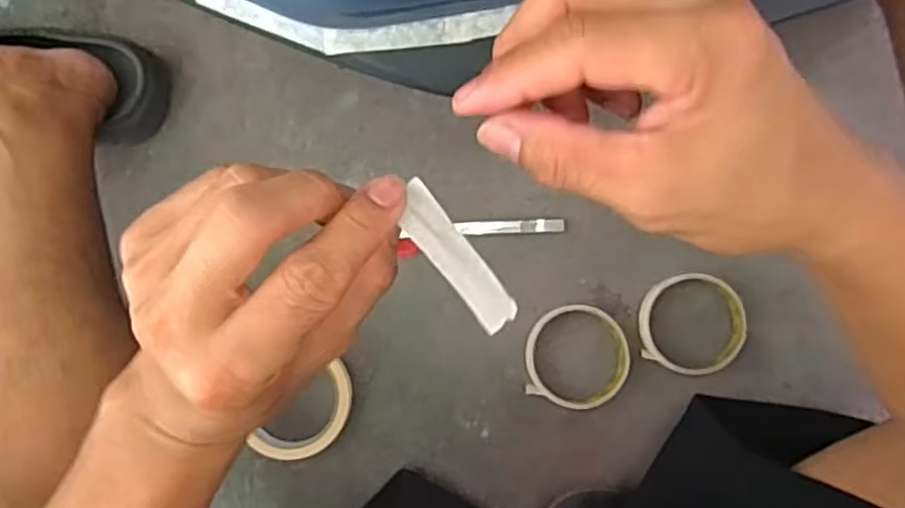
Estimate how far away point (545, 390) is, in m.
0.611
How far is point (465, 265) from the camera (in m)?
0.252
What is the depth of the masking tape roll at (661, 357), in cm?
62.7
